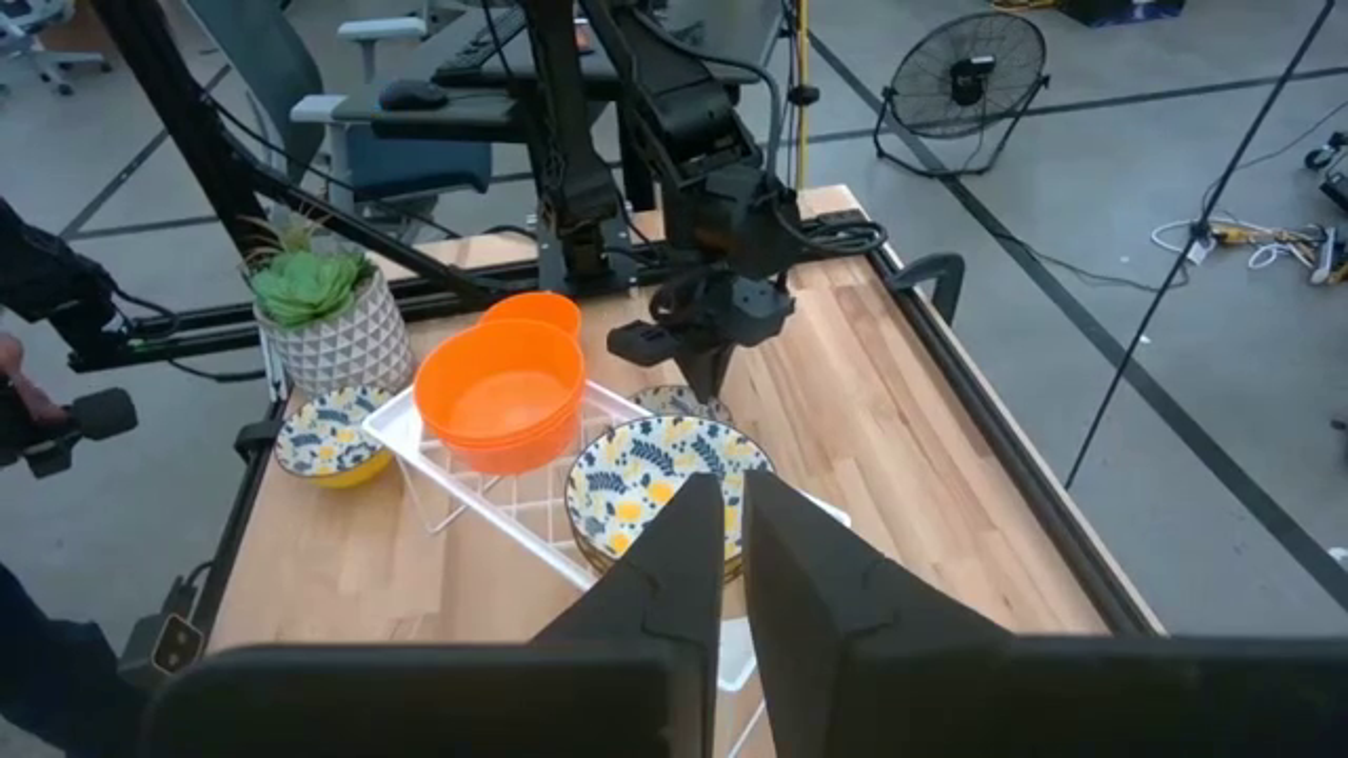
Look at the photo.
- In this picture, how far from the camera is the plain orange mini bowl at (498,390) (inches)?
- 20.6 inches
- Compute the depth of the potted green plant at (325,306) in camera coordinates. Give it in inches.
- 26.5 inches
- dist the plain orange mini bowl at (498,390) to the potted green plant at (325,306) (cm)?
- 26.9 centimeters
